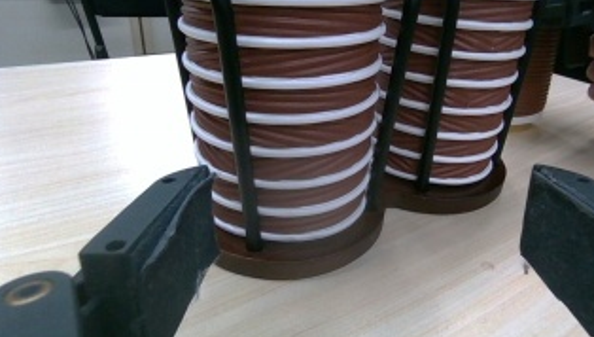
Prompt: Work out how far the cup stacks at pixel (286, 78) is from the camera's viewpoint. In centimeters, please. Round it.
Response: 15 cm.

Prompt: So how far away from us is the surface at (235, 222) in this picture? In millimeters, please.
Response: About 187 mm.

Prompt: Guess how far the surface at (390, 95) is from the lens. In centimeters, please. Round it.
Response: The surface at (390, 95) sits about 18 cm away.

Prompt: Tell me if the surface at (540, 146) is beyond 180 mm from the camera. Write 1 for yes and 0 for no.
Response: 1

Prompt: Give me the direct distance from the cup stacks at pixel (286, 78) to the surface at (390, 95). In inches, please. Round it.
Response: They're about 2 in apart.

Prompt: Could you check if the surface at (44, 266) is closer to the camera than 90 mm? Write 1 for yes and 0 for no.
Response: 0

